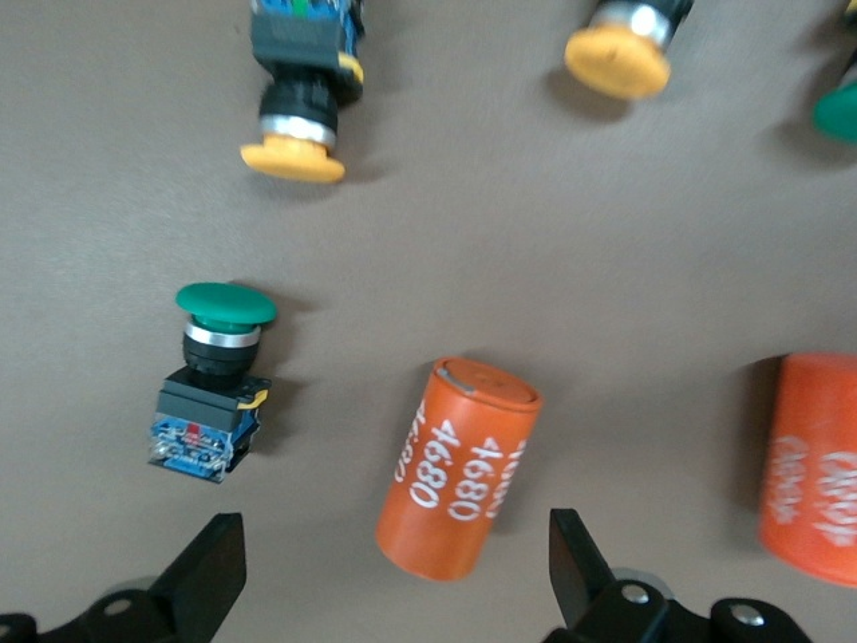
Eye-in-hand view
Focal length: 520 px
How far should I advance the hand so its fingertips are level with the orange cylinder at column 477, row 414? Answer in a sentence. Measured along the approach axis, the fingertips are short of the orange cylinder at column 477, row 414 by 2.8 cm.
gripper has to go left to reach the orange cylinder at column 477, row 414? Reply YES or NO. NO.
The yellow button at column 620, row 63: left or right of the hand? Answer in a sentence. To reach the yellow button at column 620, row 63, the hand has to go right.
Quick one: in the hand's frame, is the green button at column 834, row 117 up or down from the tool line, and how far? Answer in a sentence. For the arm to point straight at the green button at column 834, row 117, its up/down shift in the gripper frame is 13.7 cm up.
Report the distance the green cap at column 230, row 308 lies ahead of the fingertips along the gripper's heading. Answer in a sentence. The approach depth from the fingertips to the green cap at column 230, row 308 is about 4.1 cm.
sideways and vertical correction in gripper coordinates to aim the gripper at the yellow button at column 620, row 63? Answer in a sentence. Aligning the claw with the yellow button at column 620, row 63 in the tool frame takes 7.5 cm right and 15.1 cm up.
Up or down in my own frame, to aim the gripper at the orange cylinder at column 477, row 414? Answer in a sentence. To aim directly at the orange cylinder at column 477, row 414, the end effector must shift, in its own frame, up.
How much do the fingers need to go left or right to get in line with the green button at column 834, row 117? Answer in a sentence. The sideways correction needed to align the end effector with the green button at column 834, row 117 is 16.0 cm right.
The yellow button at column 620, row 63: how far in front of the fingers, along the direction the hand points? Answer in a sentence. Moving straight along its axis, the tool tip reaches the level of the yellow button at column 620, row 63 after 2.7 cm.
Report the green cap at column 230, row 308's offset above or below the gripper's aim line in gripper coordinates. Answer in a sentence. For the arm to point straight at the green cap at column 230, row 308, its up/down shift in gripper coordinates is 6.6 cm up.
